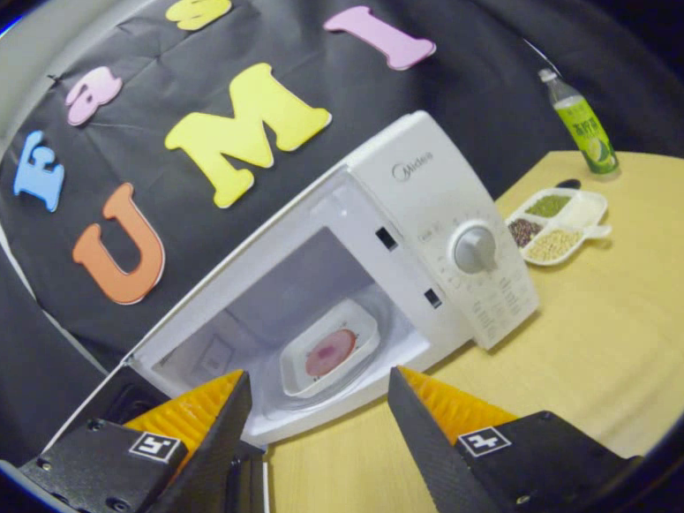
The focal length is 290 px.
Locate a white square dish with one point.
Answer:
(304,371)

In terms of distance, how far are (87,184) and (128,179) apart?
0.173m

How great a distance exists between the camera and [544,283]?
0.281m

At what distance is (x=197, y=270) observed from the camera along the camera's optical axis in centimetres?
66.6

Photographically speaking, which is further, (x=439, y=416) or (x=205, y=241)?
(x=205, y=241)

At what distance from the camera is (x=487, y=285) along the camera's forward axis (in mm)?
227

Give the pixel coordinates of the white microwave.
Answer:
(418, 204)

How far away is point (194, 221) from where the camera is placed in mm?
633

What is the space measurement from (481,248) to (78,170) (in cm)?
100.1

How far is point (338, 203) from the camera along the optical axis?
0.730 feet

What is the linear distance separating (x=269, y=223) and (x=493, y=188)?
2.093 ft

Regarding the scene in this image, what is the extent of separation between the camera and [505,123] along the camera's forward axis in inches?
22.93

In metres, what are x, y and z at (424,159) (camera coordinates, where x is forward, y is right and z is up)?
(0.192, 0.063, 0.081)

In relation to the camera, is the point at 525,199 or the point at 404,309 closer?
the point at 404,309

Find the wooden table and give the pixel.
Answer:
[623,327]

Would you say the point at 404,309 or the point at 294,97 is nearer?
the point at 404,309

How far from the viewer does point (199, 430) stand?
0.239ft

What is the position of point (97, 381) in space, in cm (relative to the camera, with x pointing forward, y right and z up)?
(59.3, -82.5, -49.8)

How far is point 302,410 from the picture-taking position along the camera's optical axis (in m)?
0.306

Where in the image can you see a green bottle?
(582,128)

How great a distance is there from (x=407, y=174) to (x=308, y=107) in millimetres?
516
